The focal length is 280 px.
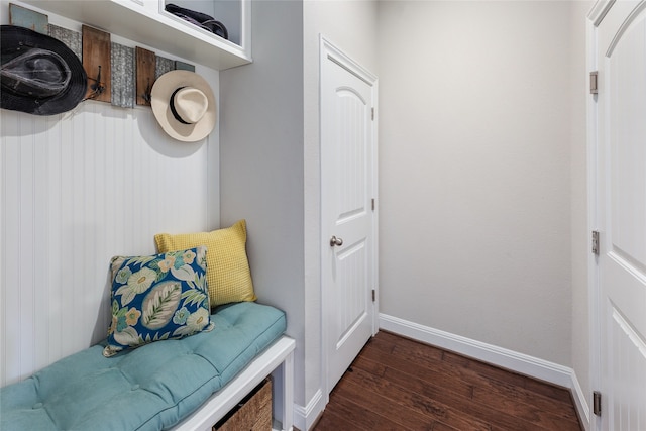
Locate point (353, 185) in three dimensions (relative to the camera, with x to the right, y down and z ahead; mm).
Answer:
(212, -209, 1915)

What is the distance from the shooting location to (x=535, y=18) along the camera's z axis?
1.71 m

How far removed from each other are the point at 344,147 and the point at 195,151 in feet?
2.92

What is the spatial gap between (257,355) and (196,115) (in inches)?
48.7

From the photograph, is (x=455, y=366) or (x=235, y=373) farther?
(x=455, y=366)

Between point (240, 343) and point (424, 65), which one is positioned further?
point (424, 65)

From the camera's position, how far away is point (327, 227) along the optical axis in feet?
5.21

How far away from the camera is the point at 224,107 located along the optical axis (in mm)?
1642

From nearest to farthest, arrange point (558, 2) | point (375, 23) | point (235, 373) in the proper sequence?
point (235, 373)
point (558, 2)
point (375, 23)

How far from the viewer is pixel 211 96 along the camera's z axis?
1563mm

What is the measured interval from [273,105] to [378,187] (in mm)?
1151

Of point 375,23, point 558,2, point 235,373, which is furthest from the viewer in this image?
point 375,23

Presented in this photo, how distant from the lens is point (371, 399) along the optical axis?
1.62m

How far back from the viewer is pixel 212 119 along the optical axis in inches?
62.6

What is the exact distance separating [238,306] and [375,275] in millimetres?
1223

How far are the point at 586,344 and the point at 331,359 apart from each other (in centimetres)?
134

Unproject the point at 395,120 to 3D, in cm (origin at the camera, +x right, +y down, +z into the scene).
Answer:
(58, -76, 222)

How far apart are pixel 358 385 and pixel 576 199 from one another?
5.45ft

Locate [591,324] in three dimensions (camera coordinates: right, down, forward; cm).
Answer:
(128, 52, 132)

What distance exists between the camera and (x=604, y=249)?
1211 millimetres

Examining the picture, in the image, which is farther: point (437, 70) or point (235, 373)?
point (437, 70)

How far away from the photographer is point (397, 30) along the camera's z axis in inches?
84.9

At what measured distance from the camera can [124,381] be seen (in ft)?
3.21
